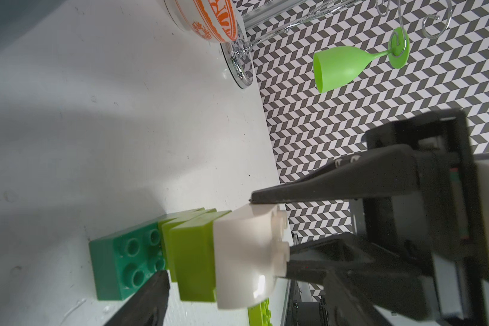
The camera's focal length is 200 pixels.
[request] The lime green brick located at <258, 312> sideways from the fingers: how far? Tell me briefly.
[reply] 27 millimeters right.
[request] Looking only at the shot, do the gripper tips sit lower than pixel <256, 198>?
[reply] Yes.
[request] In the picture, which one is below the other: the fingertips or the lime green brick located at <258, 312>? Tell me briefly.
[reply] In the picture, the lime green brick located at <258, 312> is below the fingertips.
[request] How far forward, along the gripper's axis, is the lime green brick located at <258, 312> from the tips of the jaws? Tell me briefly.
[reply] Something like 91 millimeters.
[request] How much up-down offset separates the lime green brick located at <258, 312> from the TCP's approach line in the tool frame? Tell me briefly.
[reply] 204 millimeters down relative to the gripper axis.
